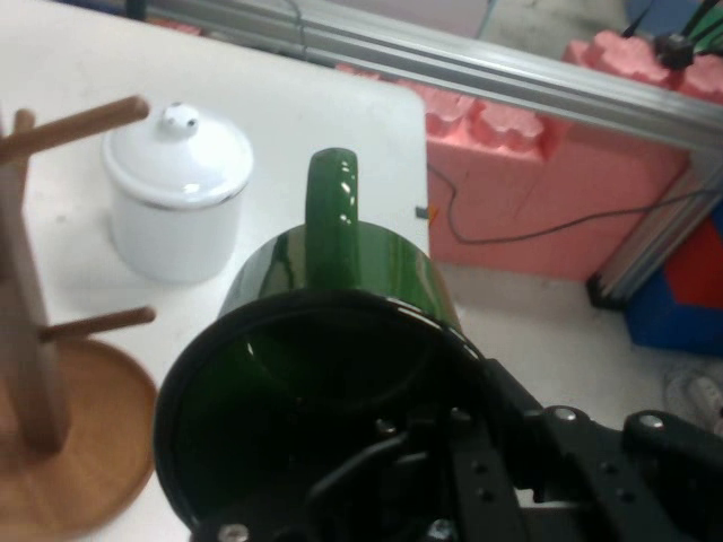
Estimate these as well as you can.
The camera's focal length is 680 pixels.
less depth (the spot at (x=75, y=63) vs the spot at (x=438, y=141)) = the spot at (x=75, y=63)
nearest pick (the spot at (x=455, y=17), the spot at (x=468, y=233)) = the spot at (x=455, y=17)
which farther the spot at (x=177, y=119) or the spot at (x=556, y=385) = the spot at (x=556, y=385)
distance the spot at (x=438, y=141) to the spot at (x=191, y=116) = 3 feet
